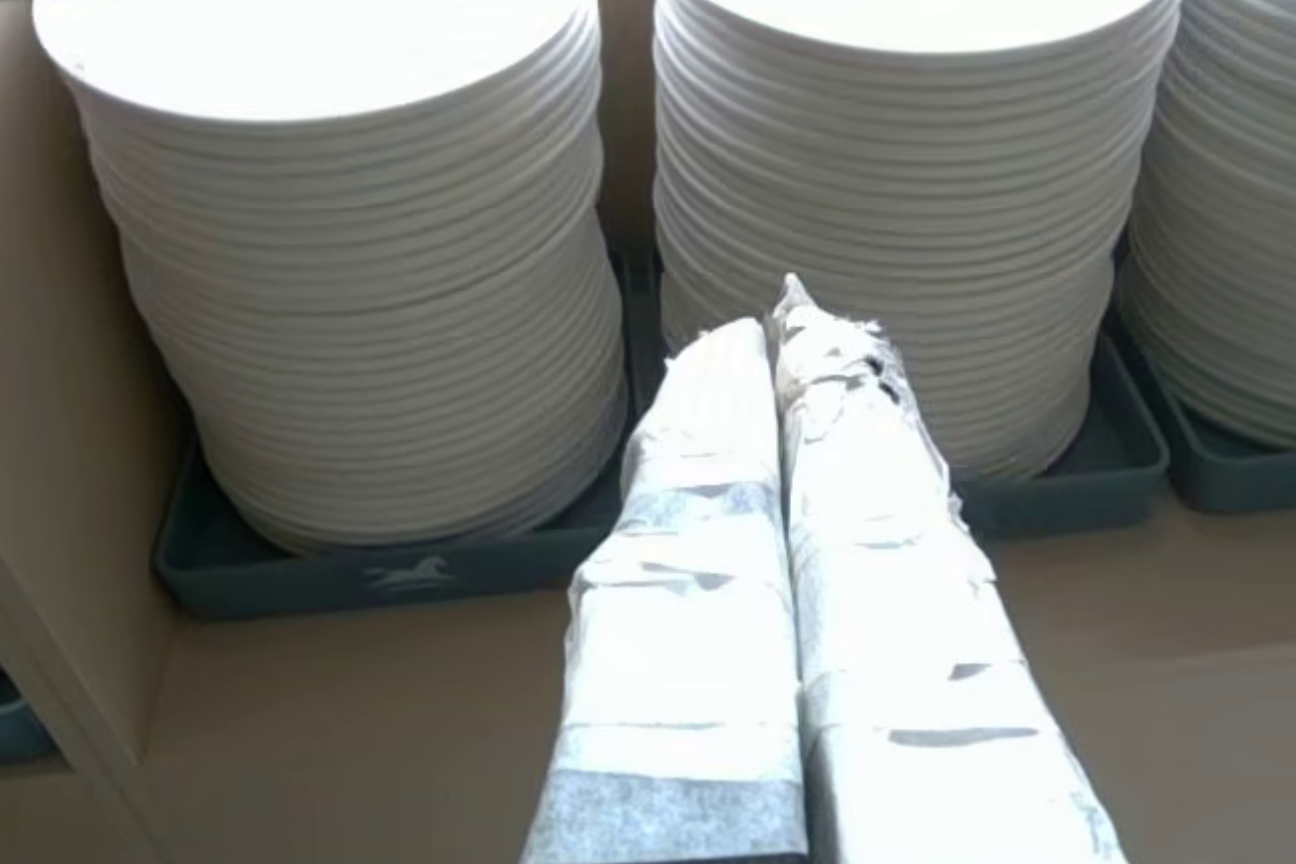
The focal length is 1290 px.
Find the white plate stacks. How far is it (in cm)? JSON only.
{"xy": [923, 155], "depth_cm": 52.6}
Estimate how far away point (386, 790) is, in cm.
63.3
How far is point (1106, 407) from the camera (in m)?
0.70
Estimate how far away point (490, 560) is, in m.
0.65
